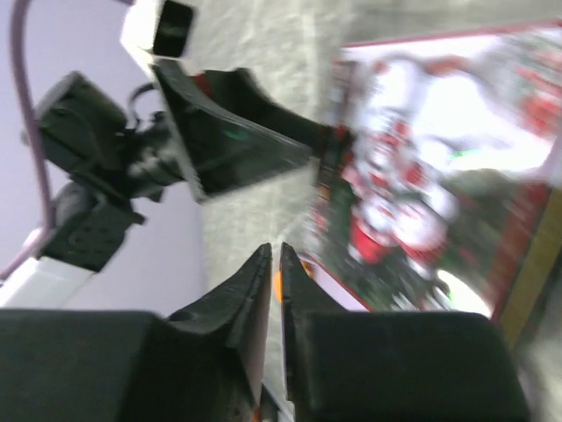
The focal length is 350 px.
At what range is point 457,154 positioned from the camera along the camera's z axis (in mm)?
171

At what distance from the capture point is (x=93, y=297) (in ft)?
2.45

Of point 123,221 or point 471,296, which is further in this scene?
point 123,221

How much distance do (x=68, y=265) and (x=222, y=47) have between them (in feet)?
1.43

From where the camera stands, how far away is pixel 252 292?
10.1cm

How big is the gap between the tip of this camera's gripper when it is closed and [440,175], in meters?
0.10

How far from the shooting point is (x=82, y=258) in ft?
1.04

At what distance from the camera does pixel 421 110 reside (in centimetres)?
18.5

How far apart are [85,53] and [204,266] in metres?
0.52

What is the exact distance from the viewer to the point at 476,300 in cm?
17.2

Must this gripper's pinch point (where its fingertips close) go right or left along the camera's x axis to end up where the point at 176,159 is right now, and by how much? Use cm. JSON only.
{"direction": "left", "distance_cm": 8.6}

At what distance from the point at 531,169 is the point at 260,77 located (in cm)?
40.2

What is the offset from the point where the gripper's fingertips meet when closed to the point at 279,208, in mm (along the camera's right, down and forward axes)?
(-5, -19, 326)

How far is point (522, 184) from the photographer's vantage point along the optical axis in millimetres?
148

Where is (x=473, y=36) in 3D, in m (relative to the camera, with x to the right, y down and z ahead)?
(0.088, -0.081, 0.161)

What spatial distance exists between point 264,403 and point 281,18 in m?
0.59

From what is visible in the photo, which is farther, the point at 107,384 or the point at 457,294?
the point at 457,294

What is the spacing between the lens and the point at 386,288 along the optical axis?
0.729 ft

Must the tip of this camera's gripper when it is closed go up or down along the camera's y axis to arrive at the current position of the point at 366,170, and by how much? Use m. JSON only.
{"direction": "up", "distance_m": 0.044}

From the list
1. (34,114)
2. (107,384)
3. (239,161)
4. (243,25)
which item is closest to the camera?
(107,384)

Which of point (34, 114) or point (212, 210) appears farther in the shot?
point (212, 210)

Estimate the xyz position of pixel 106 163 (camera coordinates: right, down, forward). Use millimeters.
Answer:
(-154, -38, 292)

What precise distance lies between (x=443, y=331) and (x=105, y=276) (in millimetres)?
842

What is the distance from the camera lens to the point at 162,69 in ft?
0.74

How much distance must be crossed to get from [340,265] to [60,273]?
257mm

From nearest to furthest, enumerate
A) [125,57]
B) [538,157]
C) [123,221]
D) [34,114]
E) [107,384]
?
[107,384]
[538,157]
[34,114]
[123,221]
[125,57]

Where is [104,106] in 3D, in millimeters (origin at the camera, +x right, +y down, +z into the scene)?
(-149, -83, 279)
